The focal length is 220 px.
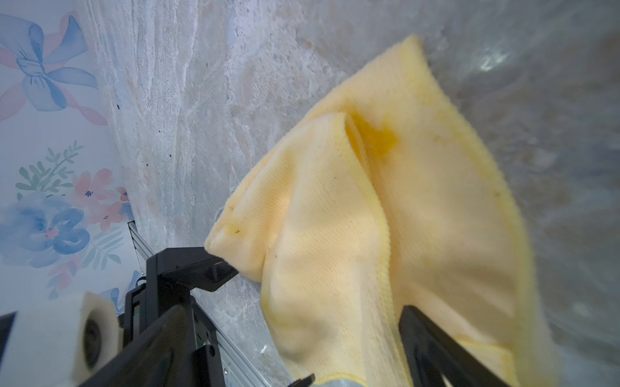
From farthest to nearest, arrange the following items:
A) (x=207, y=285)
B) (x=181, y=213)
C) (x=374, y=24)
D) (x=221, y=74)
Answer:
(x=181, y=213) > (x=207, y=285) > (x=221, y=74) > (x=374, y=24)

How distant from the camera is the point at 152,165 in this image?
1.073 ft

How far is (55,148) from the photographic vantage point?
16.39 inches

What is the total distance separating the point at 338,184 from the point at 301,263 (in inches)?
2.01

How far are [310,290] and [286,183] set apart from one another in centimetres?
6.0

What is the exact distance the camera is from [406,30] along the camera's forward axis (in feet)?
0.292

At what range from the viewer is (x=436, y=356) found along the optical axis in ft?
0.232

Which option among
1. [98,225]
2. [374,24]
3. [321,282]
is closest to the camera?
[374,24]

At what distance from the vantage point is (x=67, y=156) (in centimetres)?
43.1

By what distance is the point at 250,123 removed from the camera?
0.164 meters

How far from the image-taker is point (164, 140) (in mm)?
276

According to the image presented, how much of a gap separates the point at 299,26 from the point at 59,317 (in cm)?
16.3

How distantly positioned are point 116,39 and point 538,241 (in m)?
0.442

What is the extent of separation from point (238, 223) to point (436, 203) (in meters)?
0.106

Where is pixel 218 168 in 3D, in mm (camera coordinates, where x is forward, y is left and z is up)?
(212, 79, 23)

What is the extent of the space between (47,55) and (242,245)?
0.550 metres

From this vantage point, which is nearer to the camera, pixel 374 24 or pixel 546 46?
pixel 546 46

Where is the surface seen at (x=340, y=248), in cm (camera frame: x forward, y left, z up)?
(10.4, -1.9, -2.5)

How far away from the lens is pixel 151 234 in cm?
44.2

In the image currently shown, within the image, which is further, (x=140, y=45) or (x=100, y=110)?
(x=100, y=110)

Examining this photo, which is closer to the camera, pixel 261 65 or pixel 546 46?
pixel 546 46

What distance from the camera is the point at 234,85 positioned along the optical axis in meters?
0.164

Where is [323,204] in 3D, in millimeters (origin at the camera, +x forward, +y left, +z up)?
(99, -11, -5)
